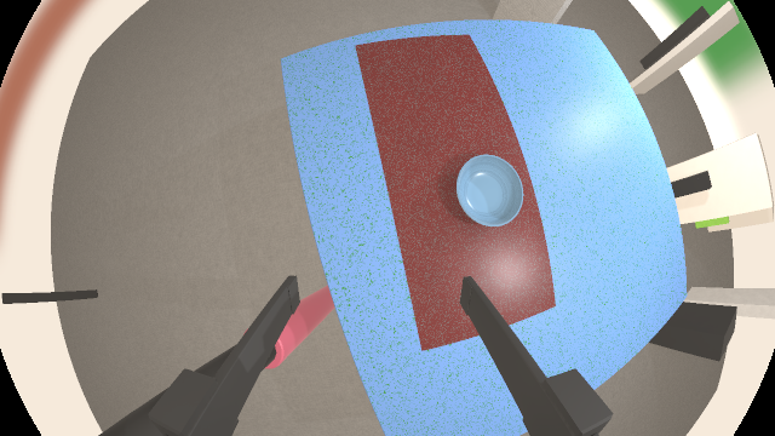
Sideways distance, fingertips to pixel (432, 304)?
A) 9.0 cm right B) 9.0 cm left
A) 9.0 cm right
What is the remaining forward travel for the fingers to reach the bowl located at (489, 190)?
A) 13.8 cm B) 29.1 cm C) 9.5 cm D) 20.0 cm
B) 29.1 cm
To get my fingers lined up with the bowl located at (489, 190), which way and how far do I move sideways?
A) 20.0 cm right B) 20.0 cm left
A) 20.0 cm right
With 40 cm more along my pointing direction, would I still be short of pixel (432, 304)?
A) Yes B) No
B) No
Give the along-axis distance from the fingertip plane to pixel (422, 191).
A) 29.8 cm B) 62.7 cm
A) 29.8 cm
